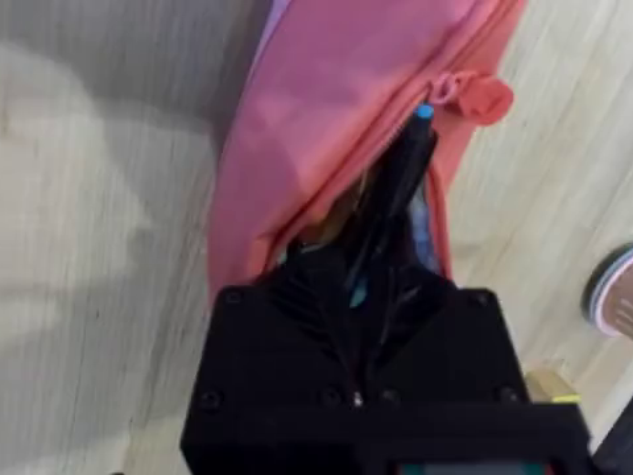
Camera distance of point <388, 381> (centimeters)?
11.8 cm
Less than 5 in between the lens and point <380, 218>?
No
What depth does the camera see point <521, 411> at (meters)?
0.104 m
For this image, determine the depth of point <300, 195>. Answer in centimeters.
16.8 cm
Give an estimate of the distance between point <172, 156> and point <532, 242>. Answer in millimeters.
233 mm
